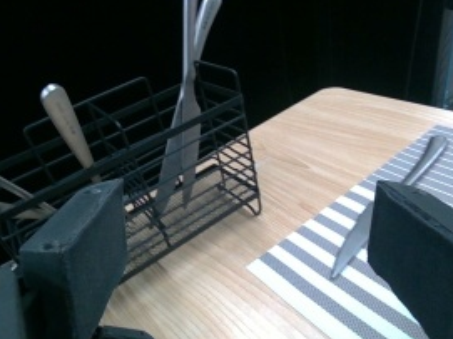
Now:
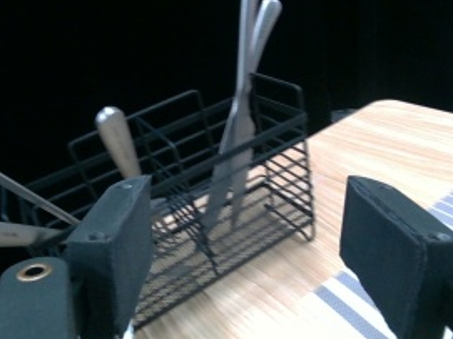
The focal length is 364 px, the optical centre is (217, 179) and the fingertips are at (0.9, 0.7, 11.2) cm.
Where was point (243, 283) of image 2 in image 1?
[194, 254]
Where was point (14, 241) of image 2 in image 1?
out of view
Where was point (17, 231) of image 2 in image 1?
out of view
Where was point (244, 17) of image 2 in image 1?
[187, 9]
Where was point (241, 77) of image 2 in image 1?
[186, 65]
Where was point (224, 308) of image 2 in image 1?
[178, 277]
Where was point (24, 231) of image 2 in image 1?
out of view
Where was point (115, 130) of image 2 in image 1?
[59, 106]
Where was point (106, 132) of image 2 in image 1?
[50, 107]
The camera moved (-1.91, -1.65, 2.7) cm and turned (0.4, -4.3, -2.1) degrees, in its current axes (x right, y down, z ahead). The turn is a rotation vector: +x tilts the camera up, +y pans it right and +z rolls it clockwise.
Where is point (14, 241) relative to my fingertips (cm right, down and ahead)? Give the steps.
Match in image 1: out of view, so can't triangulate
Depth: about 18.9 cm
Right of the camera = (x - centre x) * depth / focal length = (14 - 217) * 18.9 / 364 = -10.5 cm
Down from the camera = (y - centre y) * depth / focal length = (241 - 179) * 18.9 / 364 = 3.2 cm
Offset = (right, down, depth) - fingertips = (-10.5, 3.2, 18.9) - (0.9, 0.7, 11.2) = (-11.4, 2.5, 7.7) cm
Between the fingers? no
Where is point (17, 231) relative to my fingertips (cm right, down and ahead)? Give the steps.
Match in image 1: out of view, so can't triangulate
Depth: about 19.0 cm
Right of the camera = (x - centre x) * depth / focal length = (17 - 217) * 19.0 / 364 = -10.4 cm
Down from the camera = (y - centre y) * depth / focal length = (231 - 179) * 19.0 / 364 = 2.7 cm
Offset = (right, down, depth) - fingertips = (-10.4, 2.7, 19.0) - (0.9, 0.7, 11.2) = (-11.3, 2.0, 7.8) cm
Between the fingers? no
